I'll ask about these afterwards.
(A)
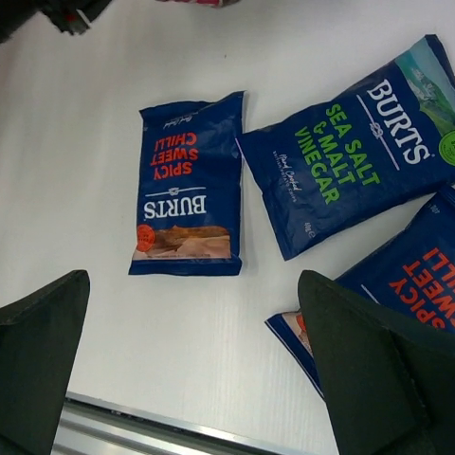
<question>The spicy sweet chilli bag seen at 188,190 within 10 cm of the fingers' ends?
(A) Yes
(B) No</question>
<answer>B</answer>
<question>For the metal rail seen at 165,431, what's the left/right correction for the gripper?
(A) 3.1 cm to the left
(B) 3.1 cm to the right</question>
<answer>A</answer>
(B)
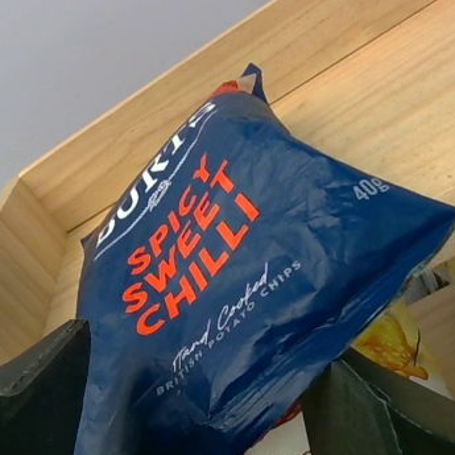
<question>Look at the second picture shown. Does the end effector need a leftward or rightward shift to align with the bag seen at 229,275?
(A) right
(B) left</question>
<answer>A</answer>
